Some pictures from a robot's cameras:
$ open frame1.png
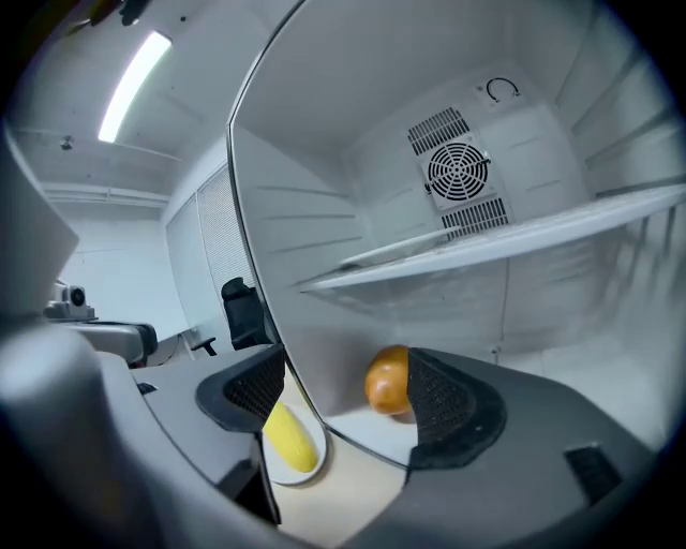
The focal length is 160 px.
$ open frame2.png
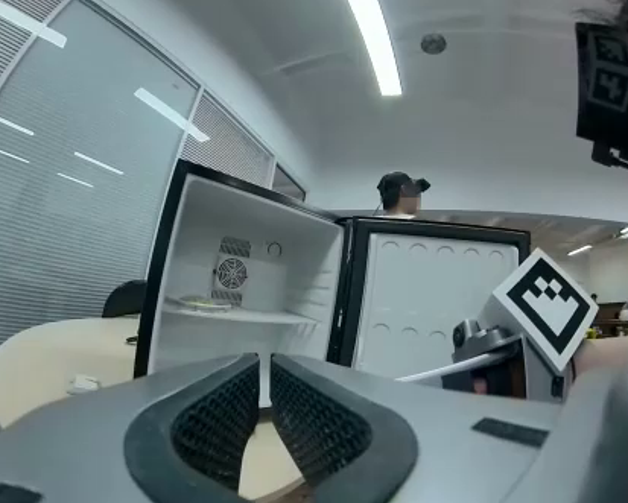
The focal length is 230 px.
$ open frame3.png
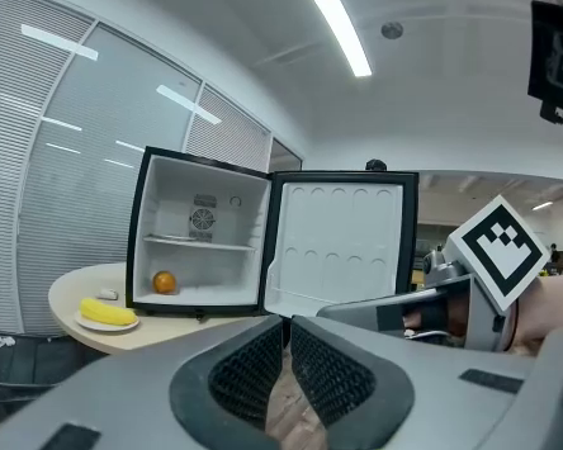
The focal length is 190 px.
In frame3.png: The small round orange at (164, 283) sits 509 millimeters from the camera.
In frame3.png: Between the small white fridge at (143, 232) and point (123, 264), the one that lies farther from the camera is point (123, 264).
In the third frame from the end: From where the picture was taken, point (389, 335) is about 282 millimeters away.
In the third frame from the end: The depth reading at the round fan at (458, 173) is 167 millimeters.
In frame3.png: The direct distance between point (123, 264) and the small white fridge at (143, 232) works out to 678 millimeters.
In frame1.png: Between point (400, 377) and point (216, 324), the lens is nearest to point (400, 377).
